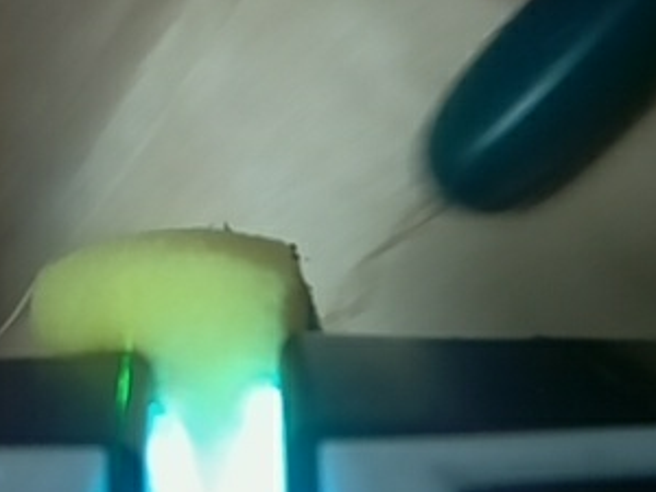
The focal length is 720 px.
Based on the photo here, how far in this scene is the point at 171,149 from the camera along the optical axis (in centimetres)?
16.9

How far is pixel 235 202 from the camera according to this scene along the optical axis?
16.7 centimetres

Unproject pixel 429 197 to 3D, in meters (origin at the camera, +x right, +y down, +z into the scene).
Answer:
(0.021, -0.010, 0.157)

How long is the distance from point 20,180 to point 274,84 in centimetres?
6.9

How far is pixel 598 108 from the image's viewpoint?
13.6 centimetres

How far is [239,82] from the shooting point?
0.163 metres

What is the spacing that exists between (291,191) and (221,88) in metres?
0.029

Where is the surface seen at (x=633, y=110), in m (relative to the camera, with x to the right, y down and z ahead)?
(0.056, -0.025, 0.140)

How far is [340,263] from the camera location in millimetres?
163

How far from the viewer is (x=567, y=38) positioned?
0.131 meters

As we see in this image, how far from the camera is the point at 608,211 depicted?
149mm

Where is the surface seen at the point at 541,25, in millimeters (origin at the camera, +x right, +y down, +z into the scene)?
(39, -39, 133)

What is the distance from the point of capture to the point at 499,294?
6.15 inches

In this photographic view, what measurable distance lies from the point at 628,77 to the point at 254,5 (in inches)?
3.05

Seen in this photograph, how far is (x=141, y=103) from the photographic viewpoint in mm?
169

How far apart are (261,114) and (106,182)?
0.044 m
